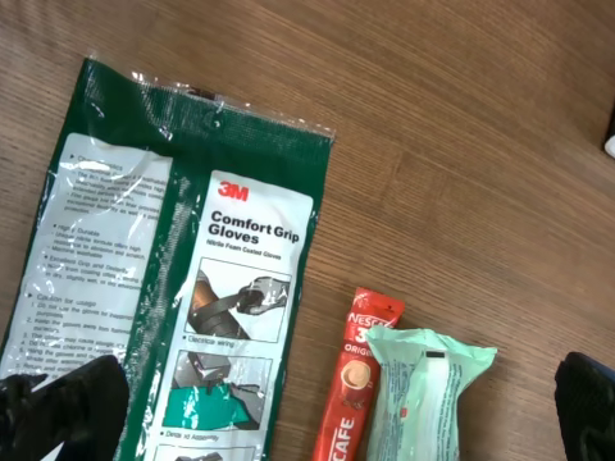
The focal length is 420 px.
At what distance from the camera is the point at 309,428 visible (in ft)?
0.803

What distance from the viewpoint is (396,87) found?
271mm

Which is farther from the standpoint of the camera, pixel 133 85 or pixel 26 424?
pixel 133 85

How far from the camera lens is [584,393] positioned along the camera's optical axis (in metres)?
0.077

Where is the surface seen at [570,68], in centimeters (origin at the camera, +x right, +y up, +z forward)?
(21.0, 12.9, 31.2)

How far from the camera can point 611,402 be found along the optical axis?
0.227ft

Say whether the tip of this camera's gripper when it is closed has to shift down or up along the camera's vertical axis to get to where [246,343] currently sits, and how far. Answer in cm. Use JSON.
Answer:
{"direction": "down", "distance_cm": 2.6}

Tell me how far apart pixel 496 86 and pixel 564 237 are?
12.6cm

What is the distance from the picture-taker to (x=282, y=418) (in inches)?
9.51

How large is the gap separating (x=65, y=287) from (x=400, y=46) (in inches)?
9.48

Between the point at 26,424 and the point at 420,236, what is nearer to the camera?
the point at 26,424

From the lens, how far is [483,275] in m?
0.281

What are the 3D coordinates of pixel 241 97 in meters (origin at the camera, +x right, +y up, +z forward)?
(-0.038, 0.077, 0.245)

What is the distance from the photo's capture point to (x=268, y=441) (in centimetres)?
23.0

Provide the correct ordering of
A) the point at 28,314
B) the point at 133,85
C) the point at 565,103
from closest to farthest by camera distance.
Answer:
1. the point at 28,314
2. the point at 133,85
3. the point at 565,103

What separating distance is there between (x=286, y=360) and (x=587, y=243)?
0.820 feet

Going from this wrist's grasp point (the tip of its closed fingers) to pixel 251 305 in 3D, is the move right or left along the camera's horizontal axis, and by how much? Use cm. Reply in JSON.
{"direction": "left", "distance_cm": 3.7}

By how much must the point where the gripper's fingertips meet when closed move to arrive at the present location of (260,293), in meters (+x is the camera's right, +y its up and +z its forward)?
(-0.032, 0.000, 0.133)

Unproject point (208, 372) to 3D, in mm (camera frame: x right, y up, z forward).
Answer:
(-50, -72, 217)

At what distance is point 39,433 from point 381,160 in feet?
0.749

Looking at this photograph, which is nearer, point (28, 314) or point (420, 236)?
point (28, 314)

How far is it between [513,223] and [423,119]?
0.330 ft

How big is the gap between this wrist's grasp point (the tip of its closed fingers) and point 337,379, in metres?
0.154

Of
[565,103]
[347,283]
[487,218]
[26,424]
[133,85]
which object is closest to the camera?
[26,424]

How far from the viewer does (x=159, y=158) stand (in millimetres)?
221

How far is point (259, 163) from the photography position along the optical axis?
23.9 cm

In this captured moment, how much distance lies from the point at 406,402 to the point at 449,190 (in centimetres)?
14.1
